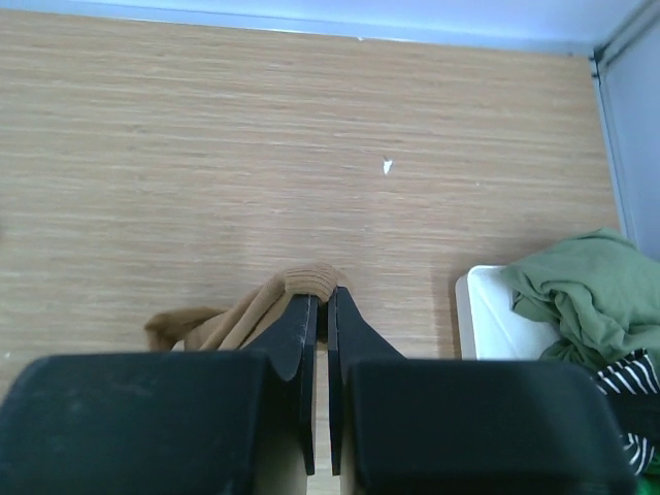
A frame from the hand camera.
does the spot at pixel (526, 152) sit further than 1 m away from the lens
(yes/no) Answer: No.
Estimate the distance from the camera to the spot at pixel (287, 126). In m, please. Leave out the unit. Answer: 0.505
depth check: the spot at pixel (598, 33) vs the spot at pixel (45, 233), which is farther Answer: spot at pixel (598, 33)
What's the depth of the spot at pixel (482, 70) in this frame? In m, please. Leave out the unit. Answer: 0.554
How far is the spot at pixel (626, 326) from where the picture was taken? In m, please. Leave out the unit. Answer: 0.352
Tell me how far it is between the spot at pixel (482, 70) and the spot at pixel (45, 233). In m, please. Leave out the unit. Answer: 0.583
